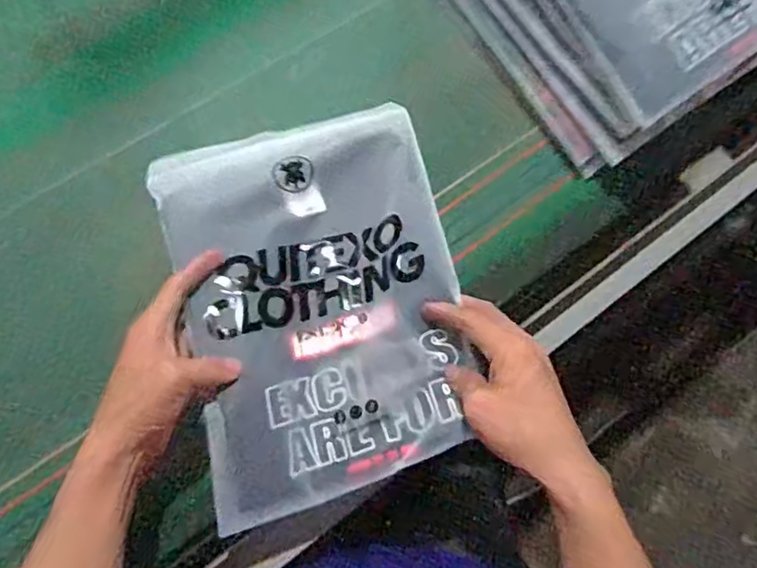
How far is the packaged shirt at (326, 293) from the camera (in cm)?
52.8
